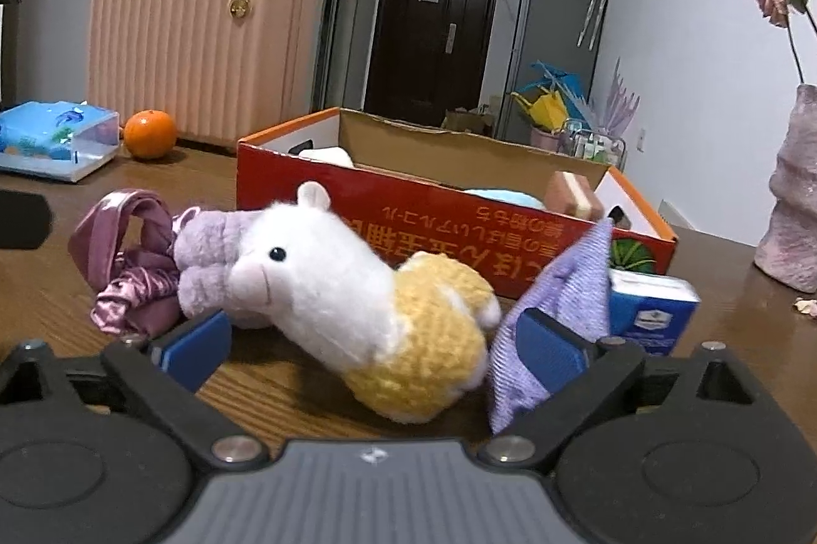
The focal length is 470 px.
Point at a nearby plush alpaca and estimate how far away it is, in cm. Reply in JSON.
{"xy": [349, 302], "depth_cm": 18.1}
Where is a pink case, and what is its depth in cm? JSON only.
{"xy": [199, 51], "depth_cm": 50.5}
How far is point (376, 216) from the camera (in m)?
0.323
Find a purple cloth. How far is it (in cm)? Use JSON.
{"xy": [575, 283], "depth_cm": 19.0}
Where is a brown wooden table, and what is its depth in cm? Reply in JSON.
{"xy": [719, 314], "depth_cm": 32.6}
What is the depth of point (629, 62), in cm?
196.1
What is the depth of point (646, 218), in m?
0.336
